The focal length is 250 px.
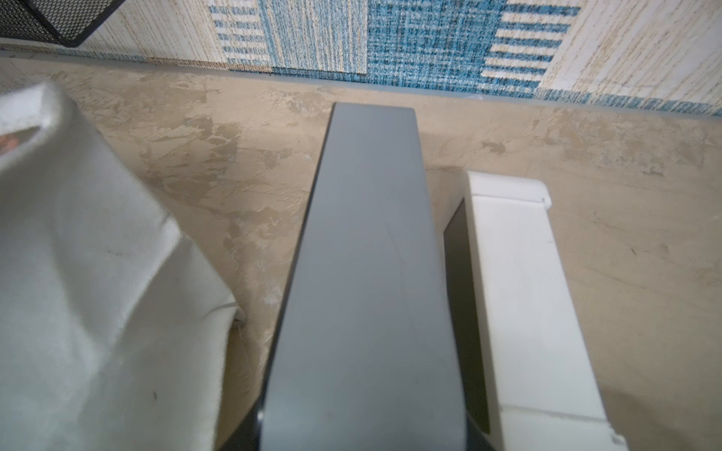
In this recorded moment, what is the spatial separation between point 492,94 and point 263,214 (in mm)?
302

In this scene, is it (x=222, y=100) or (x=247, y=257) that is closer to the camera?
(x=247, y=257)

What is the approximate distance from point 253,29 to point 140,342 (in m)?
0.346

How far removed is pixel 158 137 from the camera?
275mm

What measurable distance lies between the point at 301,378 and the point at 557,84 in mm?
396

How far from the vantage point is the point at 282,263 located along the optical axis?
19.8cm

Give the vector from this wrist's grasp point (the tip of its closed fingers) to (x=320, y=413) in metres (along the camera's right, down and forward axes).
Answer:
(-0.009, -0.010, -0.038)

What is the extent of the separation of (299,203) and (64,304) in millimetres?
152

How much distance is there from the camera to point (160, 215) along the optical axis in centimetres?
12.5

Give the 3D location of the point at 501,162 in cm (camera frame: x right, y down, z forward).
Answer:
(13.8, -5.4, 24.1)

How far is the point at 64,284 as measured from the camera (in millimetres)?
89

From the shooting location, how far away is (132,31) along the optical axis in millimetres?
346

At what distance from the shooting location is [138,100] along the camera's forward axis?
312mm

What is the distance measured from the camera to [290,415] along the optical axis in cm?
5.7

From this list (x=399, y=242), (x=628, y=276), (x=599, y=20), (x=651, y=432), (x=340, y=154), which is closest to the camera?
(x=399, y=242)

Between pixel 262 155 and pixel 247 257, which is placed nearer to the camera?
pixel 247 257

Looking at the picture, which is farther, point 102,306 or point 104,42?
point 104,42

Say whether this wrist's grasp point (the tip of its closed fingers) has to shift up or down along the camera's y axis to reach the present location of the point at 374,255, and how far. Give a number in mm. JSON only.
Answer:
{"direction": "up", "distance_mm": 41}

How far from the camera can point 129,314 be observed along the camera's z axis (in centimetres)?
10.3

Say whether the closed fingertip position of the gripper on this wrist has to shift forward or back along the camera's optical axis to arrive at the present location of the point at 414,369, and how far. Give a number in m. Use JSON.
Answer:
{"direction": "back", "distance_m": 0.031}

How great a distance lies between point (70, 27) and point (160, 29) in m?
0.144

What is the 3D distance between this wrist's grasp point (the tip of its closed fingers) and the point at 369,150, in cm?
8.2

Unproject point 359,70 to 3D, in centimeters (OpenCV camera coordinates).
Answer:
(0.3, -18.6, 33.1)

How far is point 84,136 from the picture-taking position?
0.098m

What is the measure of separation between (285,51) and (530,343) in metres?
0.377

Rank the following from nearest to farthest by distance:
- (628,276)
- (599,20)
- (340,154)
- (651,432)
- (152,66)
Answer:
(340,154) < (651,432) < (628,276) < (599,20) < (152,66)

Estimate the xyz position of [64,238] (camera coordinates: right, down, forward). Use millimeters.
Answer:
(-107, 5, 92)
